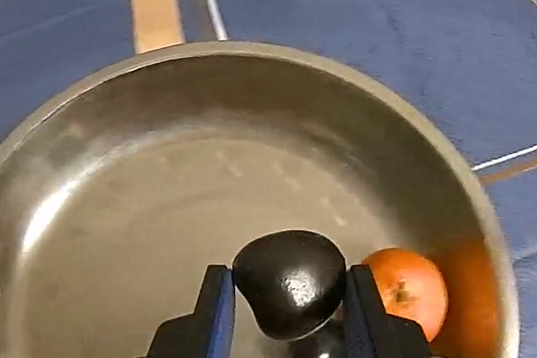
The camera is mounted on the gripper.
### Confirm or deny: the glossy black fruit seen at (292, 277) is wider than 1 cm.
Yes.

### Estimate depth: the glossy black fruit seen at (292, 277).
11.1 cm.

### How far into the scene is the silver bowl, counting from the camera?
20.4 cm.

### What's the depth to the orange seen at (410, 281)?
15.9 cm.

